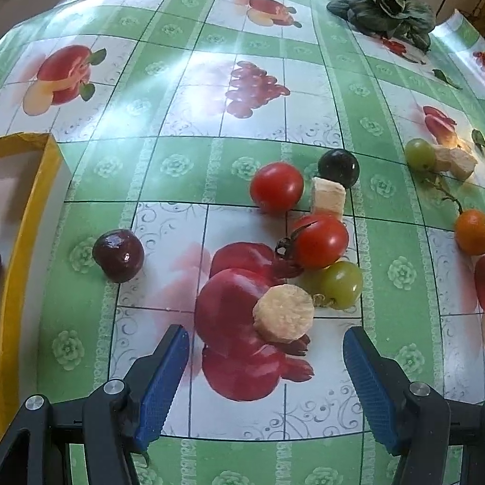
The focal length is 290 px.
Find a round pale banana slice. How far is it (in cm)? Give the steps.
Position in the image: (283, 313)
Opposite edges: (263, 335), (306, 292)
Span in pixels = √((306 − 263)² + (335 − 292)²) = 61 px
Real span ≈ 3.2 cm
Distance = focal length × real span / span in pixels = 290 × 3.2 / 61 = 15.2 cm
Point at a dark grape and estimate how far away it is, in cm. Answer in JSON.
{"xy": [338, 167], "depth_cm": 17.9}
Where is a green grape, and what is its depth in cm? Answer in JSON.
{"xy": [341, 283], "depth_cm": 15.0}
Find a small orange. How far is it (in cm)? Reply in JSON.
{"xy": [475, 232], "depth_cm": 17.4}
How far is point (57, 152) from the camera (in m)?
0.140
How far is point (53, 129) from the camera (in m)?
0.181
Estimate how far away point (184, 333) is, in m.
0.111
